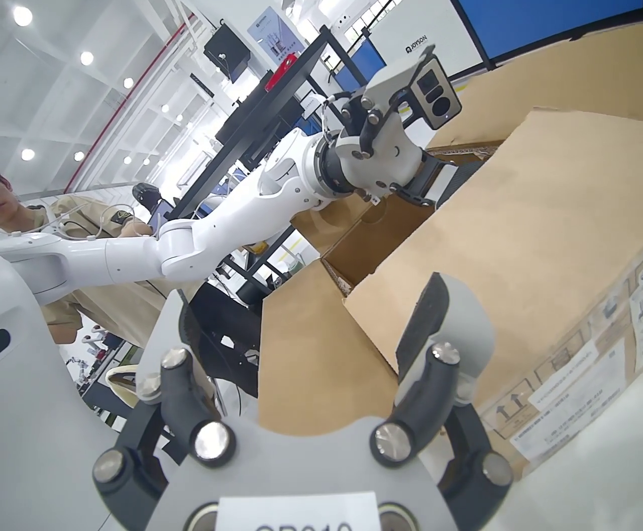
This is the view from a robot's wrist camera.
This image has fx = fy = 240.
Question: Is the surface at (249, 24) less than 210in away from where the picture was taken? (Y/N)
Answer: Y

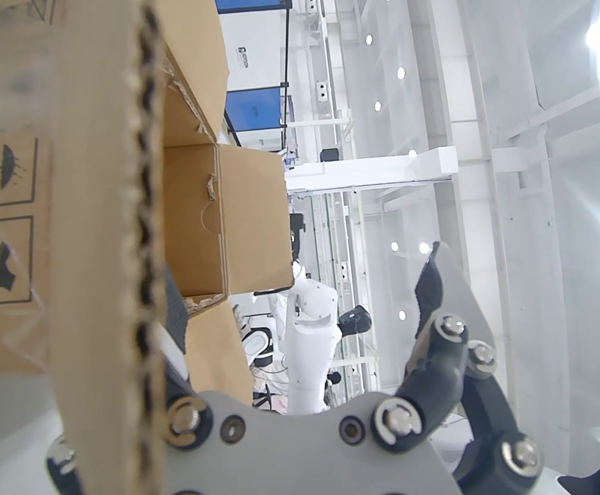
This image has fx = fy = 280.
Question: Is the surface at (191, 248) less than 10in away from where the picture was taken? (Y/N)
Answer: N

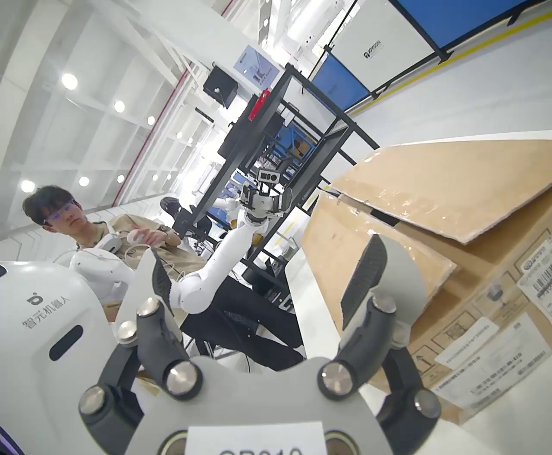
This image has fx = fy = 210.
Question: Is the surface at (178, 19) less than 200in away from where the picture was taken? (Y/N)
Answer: Y

